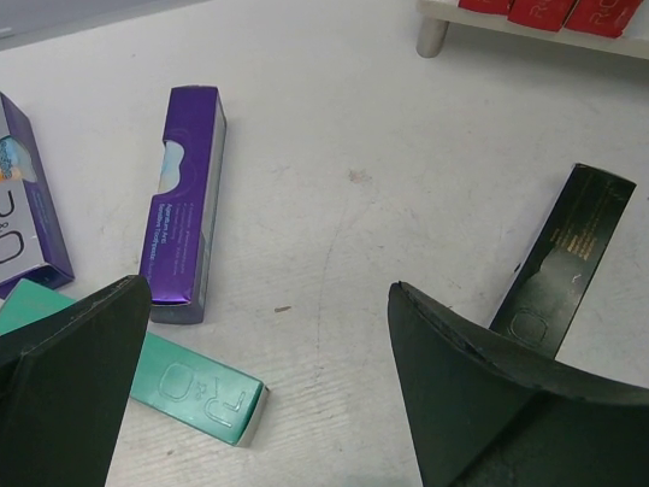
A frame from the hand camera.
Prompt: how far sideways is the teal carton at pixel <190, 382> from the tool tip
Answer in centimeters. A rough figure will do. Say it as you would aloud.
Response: left: five centimetres

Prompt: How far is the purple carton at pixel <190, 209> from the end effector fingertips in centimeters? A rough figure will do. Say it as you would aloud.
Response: twenty centimetres

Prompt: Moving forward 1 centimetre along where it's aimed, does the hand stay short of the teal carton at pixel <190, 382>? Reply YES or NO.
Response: YES

